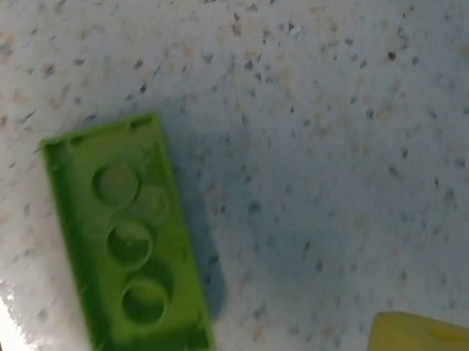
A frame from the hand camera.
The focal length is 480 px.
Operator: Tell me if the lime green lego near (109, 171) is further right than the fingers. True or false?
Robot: False
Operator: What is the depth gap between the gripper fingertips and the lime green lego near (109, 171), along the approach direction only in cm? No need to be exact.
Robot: 4 centimeters
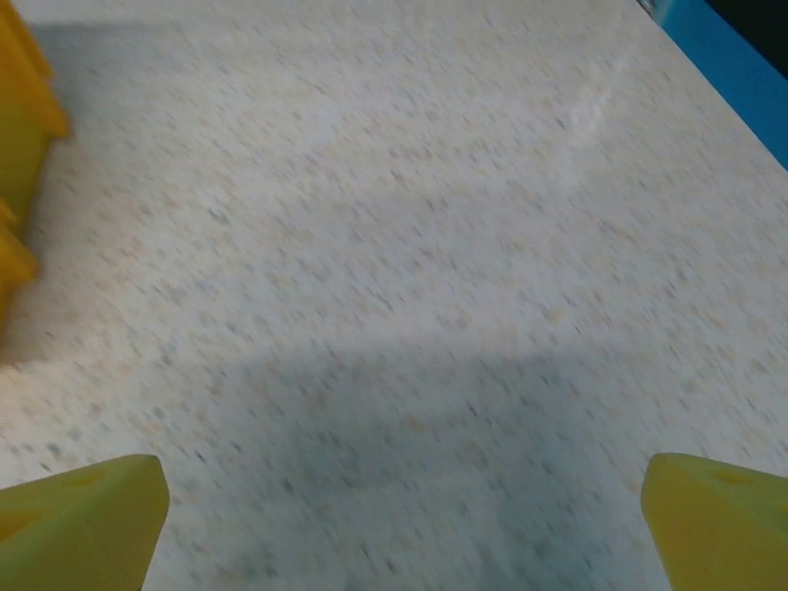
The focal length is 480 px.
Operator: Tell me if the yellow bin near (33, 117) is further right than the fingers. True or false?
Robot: False
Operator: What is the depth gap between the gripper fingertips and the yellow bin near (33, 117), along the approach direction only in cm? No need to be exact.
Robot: 16 centimeters
